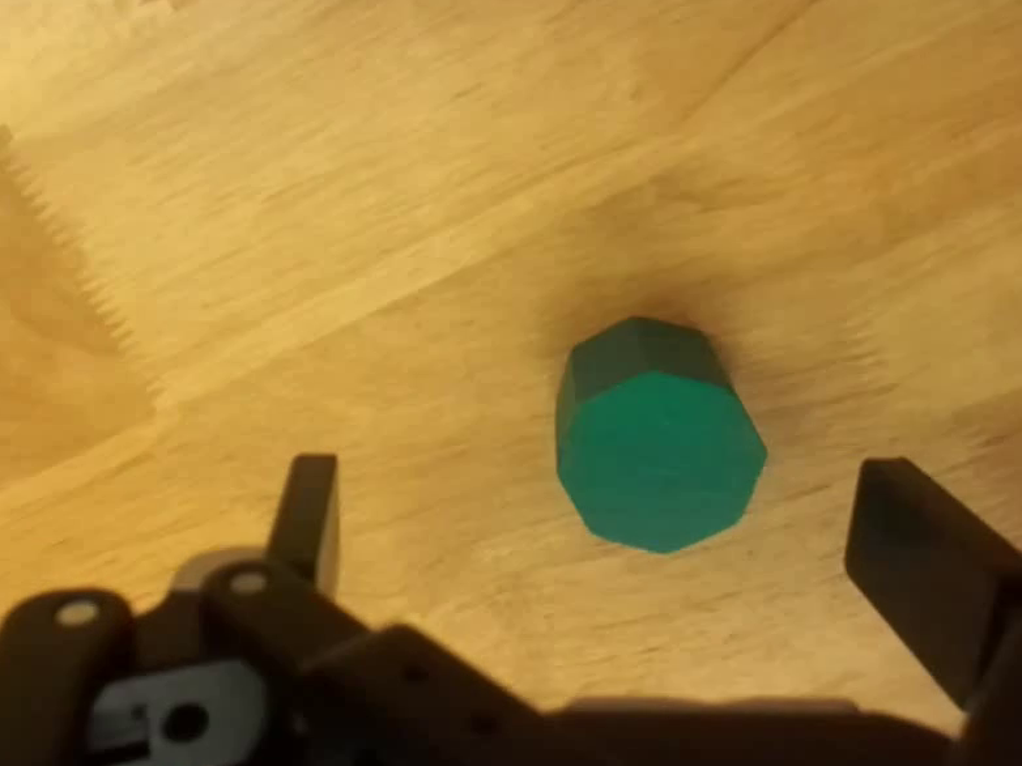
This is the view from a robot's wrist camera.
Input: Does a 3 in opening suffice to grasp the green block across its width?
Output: yes
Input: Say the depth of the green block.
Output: ~7.2 in
